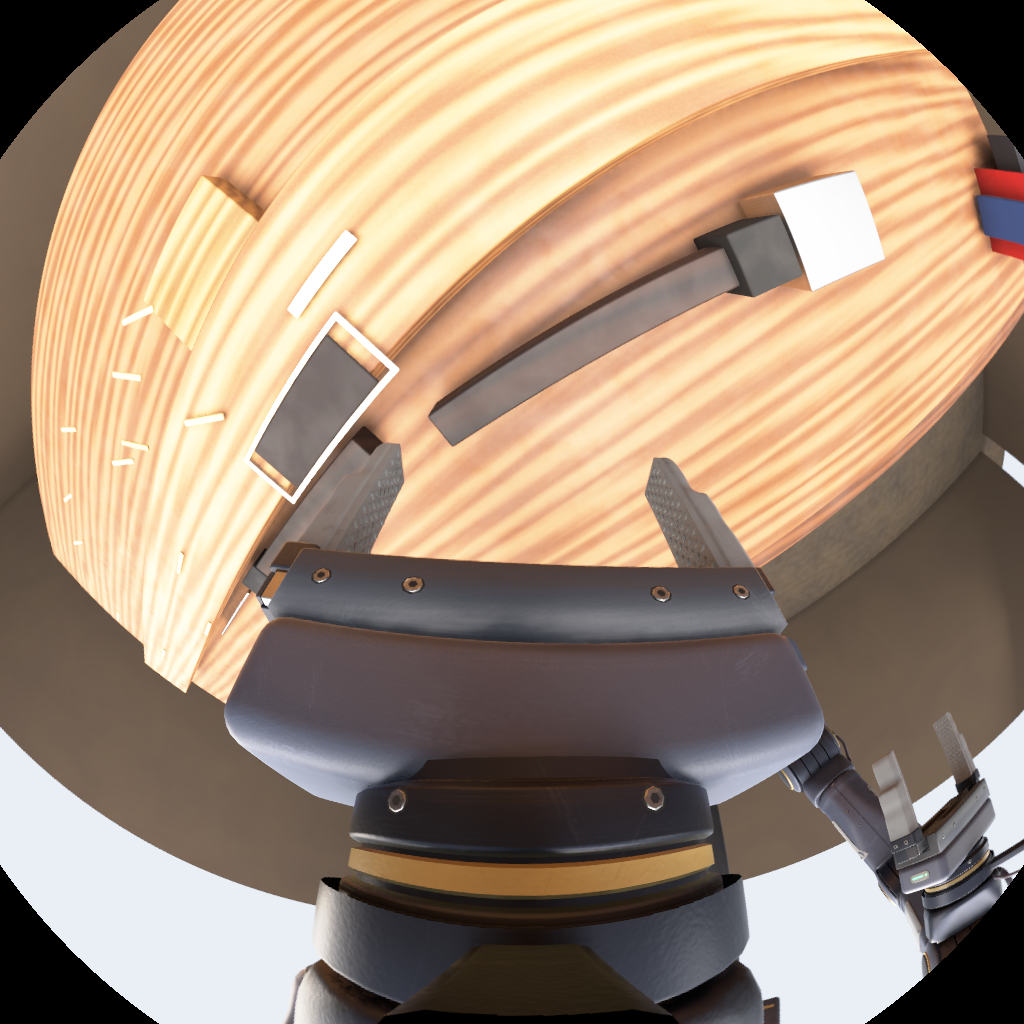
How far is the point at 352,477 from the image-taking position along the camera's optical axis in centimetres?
12.9

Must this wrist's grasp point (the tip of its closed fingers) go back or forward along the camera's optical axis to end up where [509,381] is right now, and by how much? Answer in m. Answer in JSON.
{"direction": "forward", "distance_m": 0.072}

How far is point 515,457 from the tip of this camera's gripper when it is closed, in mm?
154

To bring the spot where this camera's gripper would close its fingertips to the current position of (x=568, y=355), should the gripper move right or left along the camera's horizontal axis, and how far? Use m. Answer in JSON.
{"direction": "right", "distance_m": 0.029}

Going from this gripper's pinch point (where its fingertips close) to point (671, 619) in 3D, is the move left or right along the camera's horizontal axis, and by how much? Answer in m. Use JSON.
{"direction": "right", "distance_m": 0.024}

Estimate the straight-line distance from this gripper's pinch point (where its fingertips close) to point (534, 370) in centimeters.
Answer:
9.9

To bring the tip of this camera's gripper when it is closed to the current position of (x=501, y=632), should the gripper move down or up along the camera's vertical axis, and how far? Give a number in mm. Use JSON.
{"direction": "down", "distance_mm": 40}

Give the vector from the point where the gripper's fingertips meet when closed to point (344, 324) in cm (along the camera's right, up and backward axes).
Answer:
(-10.3, 8.8, -1.9)

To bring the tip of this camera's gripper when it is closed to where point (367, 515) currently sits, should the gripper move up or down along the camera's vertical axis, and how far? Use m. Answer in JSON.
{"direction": "down", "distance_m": 0.021}

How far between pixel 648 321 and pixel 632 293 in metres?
0.021

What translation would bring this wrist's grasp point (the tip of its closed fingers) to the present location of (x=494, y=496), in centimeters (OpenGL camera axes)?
(-2.2, -0.5, -17.4)

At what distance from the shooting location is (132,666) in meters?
1.136

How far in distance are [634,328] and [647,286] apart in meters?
0.030

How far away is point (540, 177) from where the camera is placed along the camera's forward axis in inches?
5.45

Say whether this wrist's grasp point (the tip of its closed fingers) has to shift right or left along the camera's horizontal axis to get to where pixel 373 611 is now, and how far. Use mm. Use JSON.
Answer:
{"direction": "left", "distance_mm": 33}

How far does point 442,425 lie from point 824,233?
317mm

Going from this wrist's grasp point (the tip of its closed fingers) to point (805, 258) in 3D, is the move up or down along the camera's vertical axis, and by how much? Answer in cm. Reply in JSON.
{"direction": "up", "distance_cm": 15.3}

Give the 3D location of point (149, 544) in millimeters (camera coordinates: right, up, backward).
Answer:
(-434, -39, -298)

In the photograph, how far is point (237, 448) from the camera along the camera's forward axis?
231mm

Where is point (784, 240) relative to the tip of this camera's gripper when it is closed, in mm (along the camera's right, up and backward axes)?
(171, 157, 11)
